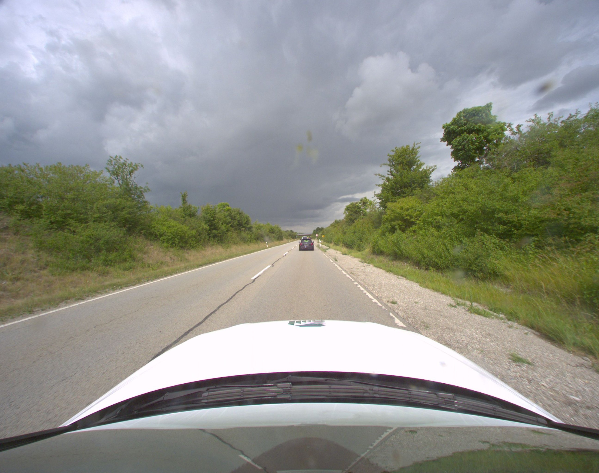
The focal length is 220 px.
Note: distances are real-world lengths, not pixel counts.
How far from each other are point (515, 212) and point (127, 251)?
17.4 m

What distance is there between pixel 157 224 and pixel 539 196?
22.1 metres

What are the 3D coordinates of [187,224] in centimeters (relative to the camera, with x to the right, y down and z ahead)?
(-1129, -100, 2175)

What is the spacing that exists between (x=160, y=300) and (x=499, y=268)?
9209mm

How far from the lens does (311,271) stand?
10.0 metres

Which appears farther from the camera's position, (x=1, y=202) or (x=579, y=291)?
(x=1, y=202)

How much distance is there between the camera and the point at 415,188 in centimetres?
2157

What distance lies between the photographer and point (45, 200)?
455 inches

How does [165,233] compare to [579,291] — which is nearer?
[579,291]

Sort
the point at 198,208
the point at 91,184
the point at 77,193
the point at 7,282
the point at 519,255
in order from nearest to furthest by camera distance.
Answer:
the point at 519,255 < the point at 7,282 < the point at 77,193 < the point at 91,184 < the point at 198,208

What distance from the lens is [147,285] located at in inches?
300

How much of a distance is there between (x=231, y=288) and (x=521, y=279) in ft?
25.8

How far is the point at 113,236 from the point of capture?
12.5 meters

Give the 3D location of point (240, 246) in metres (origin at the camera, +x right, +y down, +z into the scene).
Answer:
(-9.46, 1.67, 33.45)

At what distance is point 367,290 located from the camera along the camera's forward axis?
20.5 ft

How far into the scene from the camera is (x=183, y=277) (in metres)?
9.37

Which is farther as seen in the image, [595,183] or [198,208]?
[198,208]

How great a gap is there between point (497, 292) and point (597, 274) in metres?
2.22

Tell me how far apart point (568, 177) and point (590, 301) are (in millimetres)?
5074

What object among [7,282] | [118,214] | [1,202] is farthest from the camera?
[118,214]

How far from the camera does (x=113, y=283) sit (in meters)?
8.10

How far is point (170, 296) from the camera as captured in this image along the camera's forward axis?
6.11 metres

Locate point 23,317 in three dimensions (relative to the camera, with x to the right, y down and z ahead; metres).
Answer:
(-5.86, 1.71, 4.68)
